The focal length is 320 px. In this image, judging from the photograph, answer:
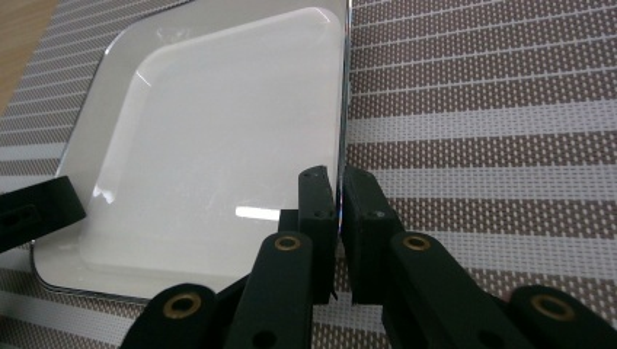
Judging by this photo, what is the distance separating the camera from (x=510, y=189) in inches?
4.00

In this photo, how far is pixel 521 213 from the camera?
0.098 metres

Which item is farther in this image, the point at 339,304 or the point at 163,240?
the point at 163,240

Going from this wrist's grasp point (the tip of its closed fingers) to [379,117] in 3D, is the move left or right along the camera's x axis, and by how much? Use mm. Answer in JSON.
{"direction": "right", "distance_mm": 20}

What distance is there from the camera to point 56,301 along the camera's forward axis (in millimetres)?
156

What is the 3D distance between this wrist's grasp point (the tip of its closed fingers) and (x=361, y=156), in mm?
22

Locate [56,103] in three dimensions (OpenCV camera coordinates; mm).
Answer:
(-179, -50, 223)

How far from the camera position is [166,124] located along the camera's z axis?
0.564 feet

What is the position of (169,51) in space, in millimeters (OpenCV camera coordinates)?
(-85, -76, 194)

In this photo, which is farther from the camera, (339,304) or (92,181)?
(92,181)

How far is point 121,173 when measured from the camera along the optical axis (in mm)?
172

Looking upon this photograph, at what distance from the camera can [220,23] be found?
181mm

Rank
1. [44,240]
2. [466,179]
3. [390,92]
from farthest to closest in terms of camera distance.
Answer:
1. [44,240]
2. [390,92]
3. [466,179]

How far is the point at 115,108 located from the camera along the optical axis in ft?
0.622

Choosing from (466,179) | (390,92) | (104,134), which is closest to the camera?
(466,179)

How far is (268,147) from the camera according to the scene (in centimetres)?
13.7

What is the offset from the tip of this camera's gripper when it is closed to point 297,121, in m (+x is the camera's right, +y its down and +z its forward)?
(-0.013, -0.029, 0.023)

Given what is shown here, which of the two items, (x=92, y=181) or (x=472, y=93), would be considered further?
(x=92, y=181)

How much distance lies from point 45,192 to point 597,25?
8.89 inches

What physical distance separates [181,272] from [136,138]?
90mm

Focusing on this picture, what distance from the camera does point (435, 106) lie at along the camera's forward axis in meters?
0.121

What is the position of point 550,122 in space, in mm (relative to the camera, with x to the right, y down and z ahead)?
(81, -17, 104)

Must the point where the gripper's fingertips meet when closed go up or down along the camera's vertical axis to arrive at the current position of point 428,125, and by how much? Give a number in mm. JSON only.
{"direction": "up", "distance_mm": 25}

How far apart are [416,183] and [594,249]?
5.2 centimetres

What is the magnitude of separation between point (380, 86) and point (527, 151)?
59 mm

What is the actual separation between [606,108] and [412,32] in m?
0.073

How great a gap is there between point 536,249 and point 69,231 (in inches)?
8.20
